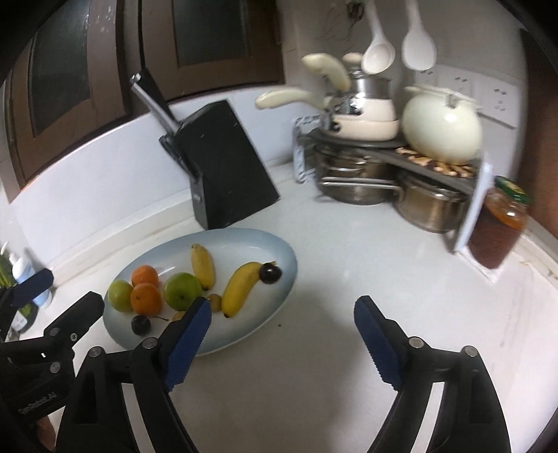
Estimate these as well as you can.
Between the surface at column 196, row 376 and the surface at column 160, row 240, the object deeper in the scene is the surface at column 160, row 240.
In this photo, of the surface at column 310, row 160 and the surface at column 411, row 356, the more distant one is the surface at column 310, row 160.
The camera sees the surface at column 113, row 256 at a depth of 373 millimetres.
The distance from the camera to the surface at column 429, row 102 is 228 millimetres.
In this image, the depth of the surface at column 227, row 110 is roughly 292 millimetres.
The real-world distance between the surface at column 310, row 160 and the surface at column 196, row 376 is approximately 480 millimetres.
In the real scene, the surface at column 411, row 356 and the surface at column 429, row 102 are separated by 362 millimetres, point to point.
